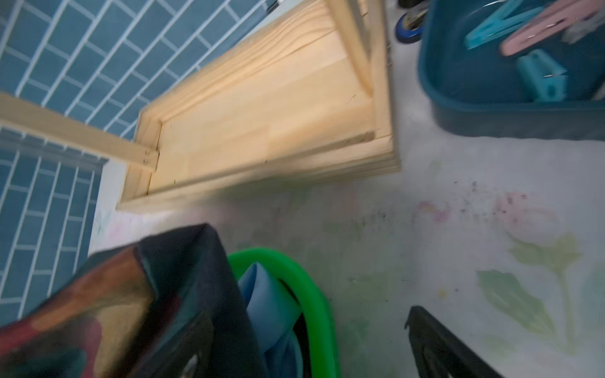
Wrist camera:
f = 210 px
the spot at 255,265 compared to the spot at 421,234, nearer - the spot at 255,265
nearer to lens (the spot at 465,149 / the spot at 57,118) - the spot at 465,149
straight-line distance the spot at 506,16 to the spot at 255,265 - 0.319 m
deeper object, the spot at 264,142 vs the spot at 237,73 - the spot at 237,73
